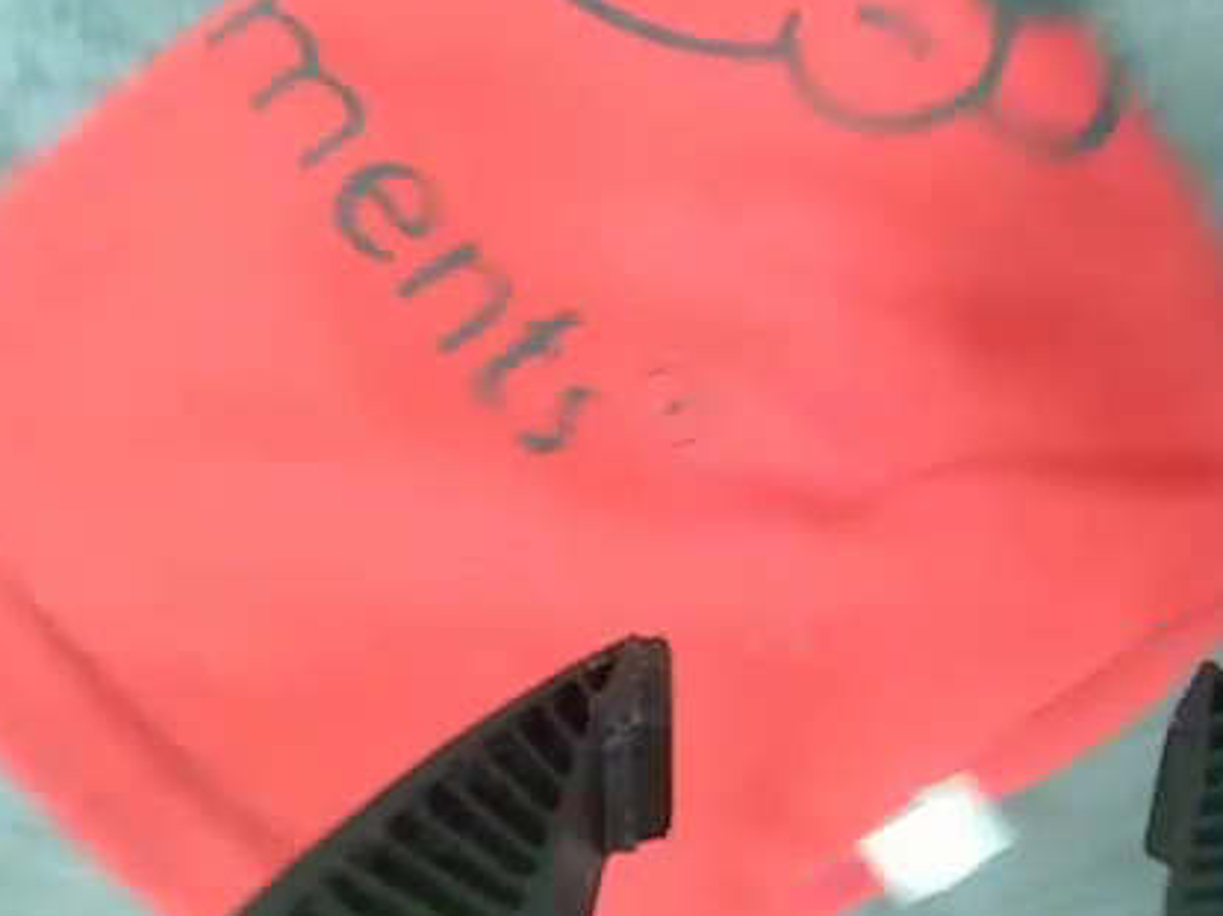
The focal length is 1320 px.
Actual length of the small white label, please. Use cm. No need to be exact. Just the number.
Answer: 2
How far off is the small white label at (x=935, y=843) from the red shirt at (x=629, y=346), in cm? No need to be exact. Just the number.
Answer: 10
